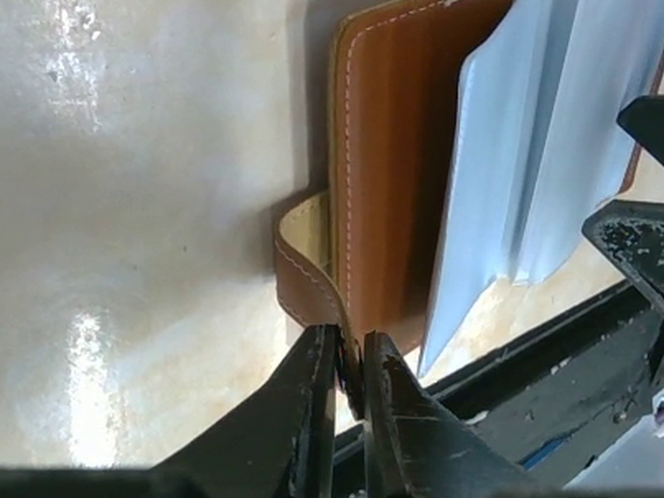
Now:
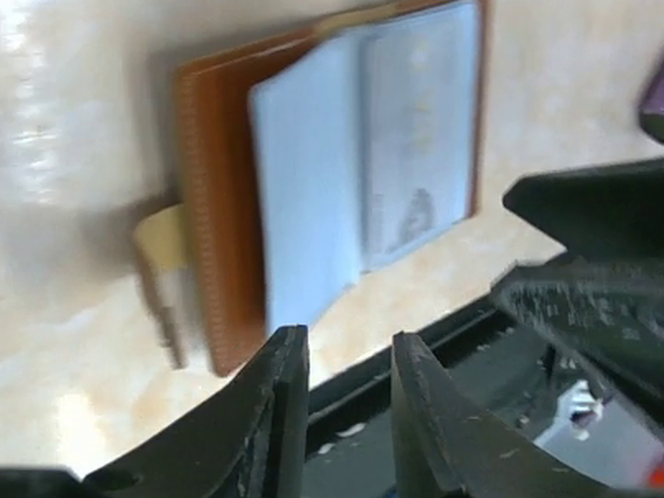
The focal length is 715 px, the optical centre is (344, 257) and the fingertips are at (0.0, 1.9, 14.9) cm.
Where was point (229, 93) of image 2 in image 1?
[403, 53]
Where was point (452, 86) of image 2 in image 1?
[643, 44]
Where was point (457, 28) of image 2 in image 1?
out of view
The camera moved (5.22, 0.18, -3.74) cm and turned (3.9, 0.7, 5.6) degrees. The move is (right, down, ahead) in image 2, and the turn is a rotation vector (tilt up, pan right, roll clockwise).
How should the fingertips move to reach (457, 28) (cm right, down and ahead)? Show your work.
Same point in image 1: out of view, so can't triangulate
Depth ≈ 27.3 cm
Right of the camera = (x − centre x) × depth / focal length = (457 − 344) × 27.3 / 715 = 4.3 cm
Down from the camera = (y − centre y) × depth / focal length = (28 − 257) × 27.3 / 715 = -8.7 cm
From the fingertips = (right, down, depth) − fingertips = (4.3, -8.7, 27.3) − (0.0, 1.9, 14.9) = (4.3, -10.6, 12.4) cm
Between the fingers? no
